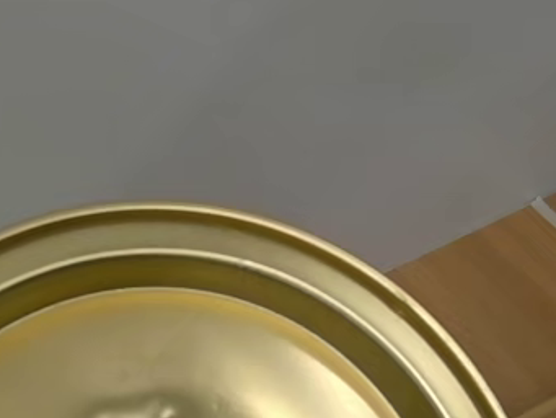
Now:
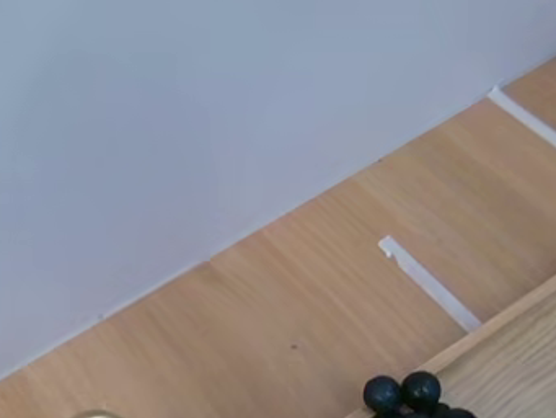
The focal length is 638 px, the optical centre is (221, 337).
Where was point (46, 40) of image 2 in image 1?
[151, 152]
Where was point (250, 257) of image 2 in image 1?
hidden
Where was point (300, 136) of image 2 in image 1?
[355, 233]
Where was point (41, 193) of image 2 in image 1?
hidden
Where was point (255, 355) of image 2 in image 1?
out of view
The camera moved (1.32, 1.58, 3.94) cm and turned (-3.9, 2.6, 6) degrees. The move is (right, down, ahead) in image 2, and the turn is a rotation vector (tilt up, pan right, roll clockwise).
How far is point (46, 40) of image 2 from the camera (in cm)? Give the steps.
Match in image 1: (151, 152)
Lens distortion: small
Corrected for the turn = (151, 152) rotated by (3.9, -2.6, -6) degrees = (98, 113)
Disparity in y = 113 - 40 = 73 px
Pixels from centre = 113 - 337 = -224 px
Depth = (focal length * move down - pixels from centre * move ahead) / disparity = (638 * 1.58 - (-224) * 3.94) / 73 = (1008.04 - (-882.56)) / 73 = 1890.6 / 73 = 25.9 cm
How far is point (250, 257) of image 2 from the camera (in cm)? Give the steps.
Match in image 1: hidden, so can't triangulate
Estimated depth ~ 43.1 cm
